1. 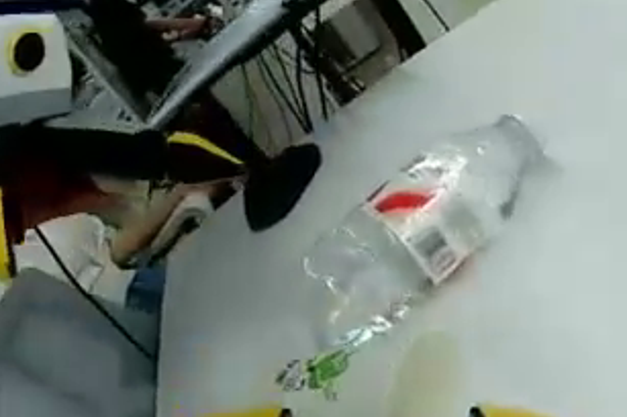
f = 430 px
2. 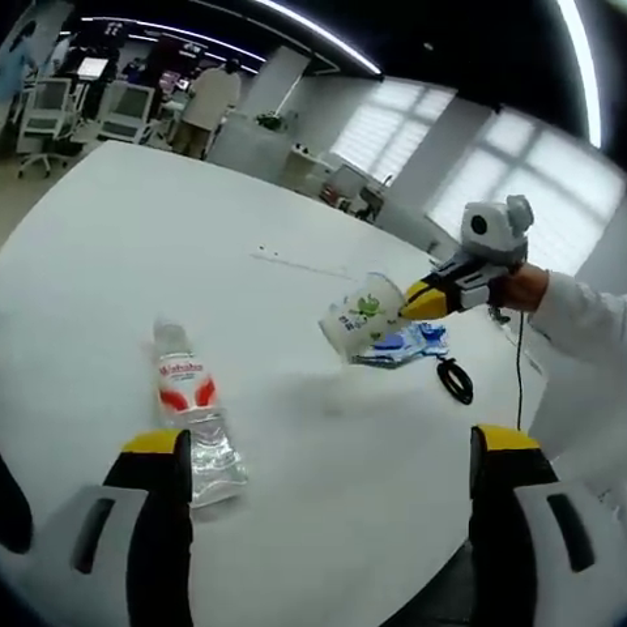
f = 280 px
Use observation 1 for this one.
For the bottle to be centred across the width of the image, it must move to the left.
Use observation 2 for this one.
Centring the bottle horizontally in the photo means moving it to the right.
